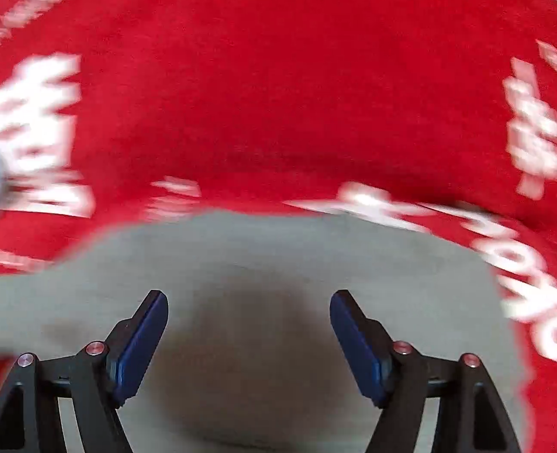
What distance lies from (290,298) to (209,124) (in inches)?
7.75

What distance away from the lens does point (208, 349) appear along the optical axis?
161mm

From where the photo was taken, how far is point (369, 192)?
0.333 m

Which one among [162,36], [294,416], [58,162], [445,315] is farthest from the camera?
[58,162]

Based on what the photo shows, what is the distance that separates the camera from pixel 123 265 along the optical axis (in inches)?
8.50

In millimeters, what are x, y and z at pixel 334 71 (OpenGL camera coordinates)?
(61, 157, -234)

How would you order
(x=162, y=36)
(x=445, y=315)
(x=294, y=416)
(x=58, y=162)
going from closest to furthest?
(x=294, y=416), (x=445, y=315), (x=162, y=36), (x=58, y=162)

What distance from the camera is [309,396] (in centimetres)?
13.9

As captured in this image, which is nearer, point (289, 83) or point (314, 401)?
point (314, 401)

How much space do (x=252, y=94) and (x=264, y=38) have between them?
65 mm

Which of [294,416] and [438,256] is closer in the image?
[294,416]

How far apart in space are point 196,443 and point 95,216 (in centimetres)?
34.5

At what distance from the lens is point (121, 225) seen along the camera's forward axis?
0.848 ft

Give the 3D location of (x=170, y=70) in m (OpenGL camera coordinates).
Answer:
(-0.114, 0.173, -0.239)

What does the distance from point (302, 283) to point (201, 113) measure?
201mm

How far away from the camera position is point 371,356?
76 mm

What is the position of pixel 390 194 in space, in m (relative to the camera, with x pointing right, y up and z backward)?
(0.149, 0.041, -0.329)

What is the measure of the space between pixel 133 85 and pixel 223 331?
285 mm

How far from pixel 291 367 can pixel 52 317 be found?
0.205m

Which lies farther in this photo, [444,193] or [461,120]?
[444,193]

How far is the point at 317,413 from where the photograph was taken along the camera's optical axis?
12.9cm

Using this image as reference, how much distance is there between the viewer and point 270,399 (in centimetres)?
13.7

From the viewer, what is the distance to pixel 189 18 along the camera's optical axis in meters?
0.219
